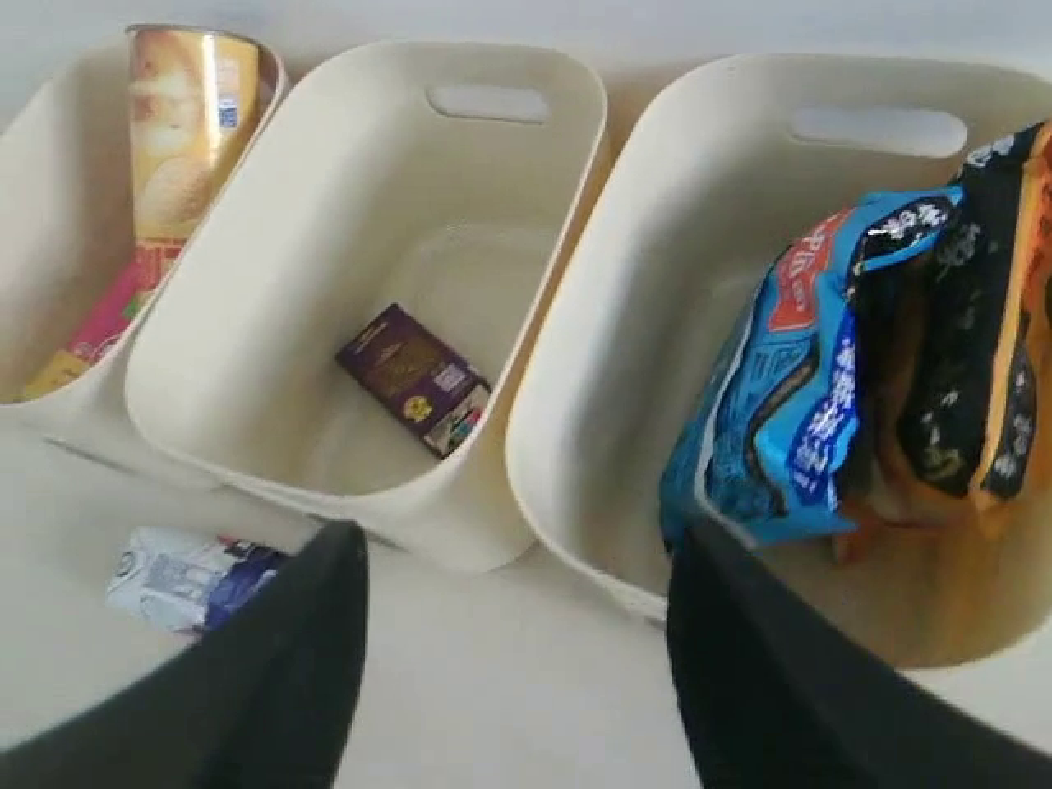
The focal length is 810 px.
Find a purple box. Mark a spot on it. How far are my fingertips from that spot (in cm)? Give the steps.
Where the fingertips would meet: at (519, 574), depth: about 12.0 cm
Purple box: at (406, 369), depth: about 46.4 cm
Ahead = object depth - fingertip depth = 46.4 - 12.0 = 34.4 cm
Right of the fingertips: about -6.6 cm
Down from the fingertips: about -2.6 cm
Straight-line distance = sqrt(ahead^2 + right^2 + down^2) = sqrt(34.4^2 + (-6.6)^2 + (-2.6)^2) = 35.1 cm
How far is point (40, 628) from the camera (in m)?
0.475
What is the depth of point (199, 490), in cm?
48.7
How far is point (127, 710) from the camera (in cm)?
6.9
